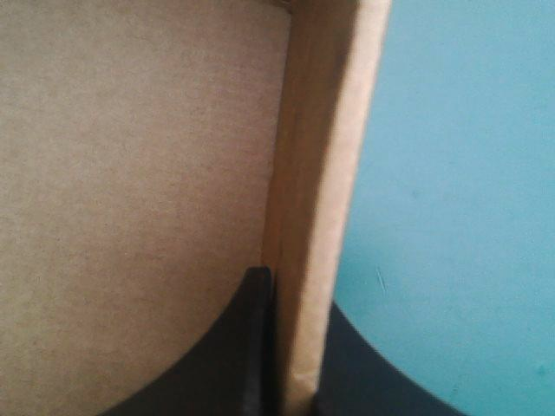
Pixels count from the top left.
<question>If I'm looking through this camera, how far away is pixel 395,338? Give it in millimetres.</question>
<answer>~168 millimetres</answer>
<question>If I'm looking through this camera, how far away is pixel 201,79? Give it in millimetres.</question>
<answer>~158 millimetres</answer>
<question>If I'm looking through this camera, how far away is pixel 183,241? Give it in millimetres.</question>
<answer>~165 millimetres</answer>
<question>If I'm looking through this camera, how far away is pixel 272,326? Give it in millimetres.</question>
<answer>~94 millimetres</answer>
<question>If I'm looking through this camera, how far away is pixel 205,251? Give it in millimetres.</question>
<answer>~165 millimetres</answer>
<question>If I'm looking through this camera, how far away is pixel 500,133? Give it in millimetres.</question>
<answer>~174 millimetres</answer>
